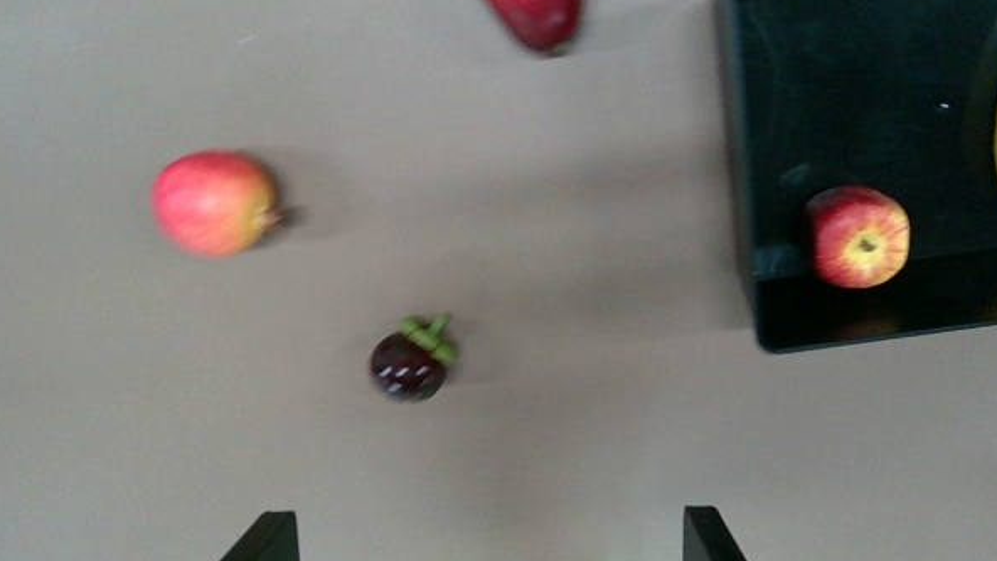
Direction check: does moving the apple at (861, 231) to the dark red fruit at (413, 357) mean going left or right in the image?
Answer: left
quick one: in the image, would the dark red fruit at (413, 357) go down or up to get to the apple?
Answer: up
